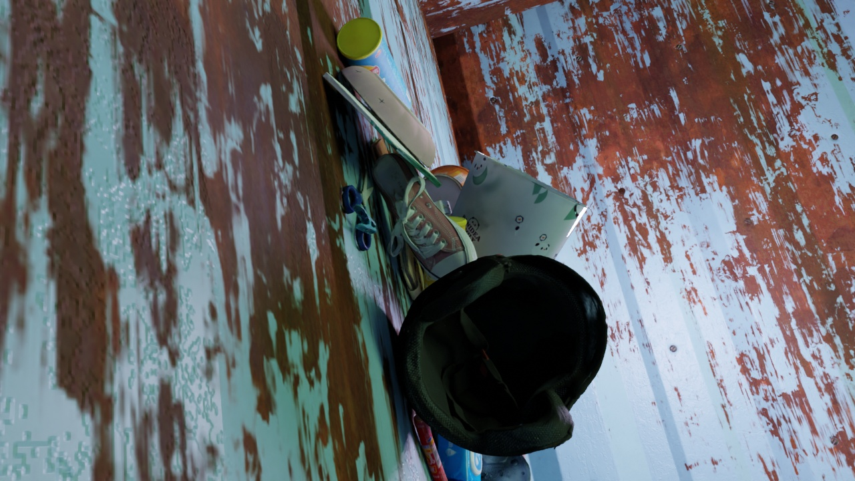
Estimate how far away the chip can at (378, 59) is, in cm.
101.6
